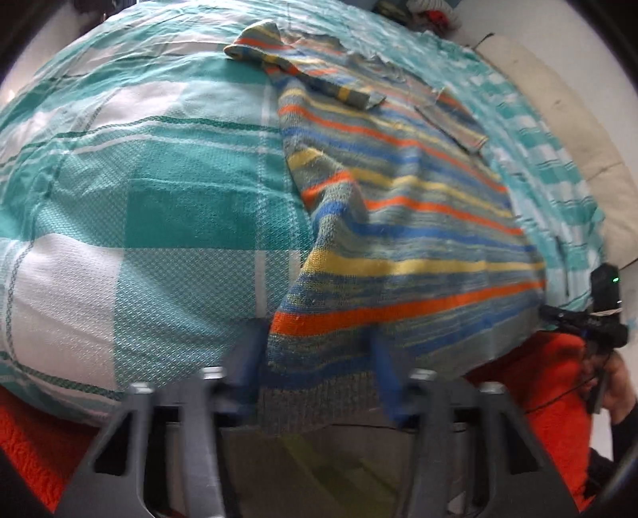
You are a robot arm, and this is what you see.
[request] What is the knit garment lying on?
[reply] The knit garment is lying on a checked bedspread.
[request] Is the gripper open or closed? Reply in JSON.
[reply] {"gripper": "open"}
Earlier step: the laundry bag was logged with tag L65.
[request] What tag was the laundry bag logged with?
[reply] Tag L65
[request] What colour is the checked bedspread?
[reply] The checked bedspread is teal and white.
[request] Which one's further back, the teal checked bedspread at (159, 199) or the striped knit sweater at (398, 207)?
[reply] The striped knit sweater
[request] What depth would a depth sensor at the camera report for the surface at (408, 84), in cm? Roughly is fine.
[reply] 34 centimetres
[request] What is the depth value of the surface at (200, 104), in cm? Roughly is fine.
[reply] 14 centimetres
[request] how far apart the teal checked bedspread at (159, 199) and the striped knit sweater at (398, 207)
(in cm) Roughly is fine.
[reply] 15 centimetres
